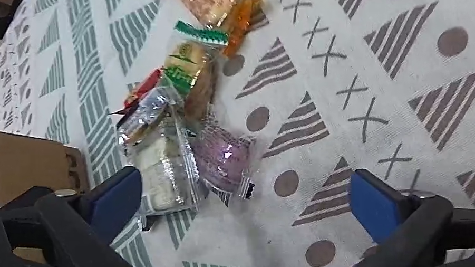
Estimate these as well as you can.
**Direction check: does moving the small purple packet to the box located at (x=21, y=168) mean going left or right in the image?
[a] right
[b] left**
b

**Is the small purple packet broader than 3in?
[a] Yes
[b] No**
b

